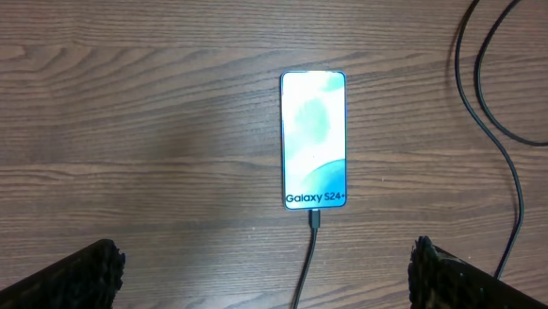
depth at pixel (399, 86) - 37.1 centimeters.
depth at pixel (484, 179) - 39.9 centimeters.
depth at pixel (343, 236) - 37.6 centimeters.
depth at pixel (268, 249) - 36.4 centimeters.
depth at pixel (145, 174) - 33.6 centimeters.
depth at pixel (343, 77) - 34.9 centimeters.
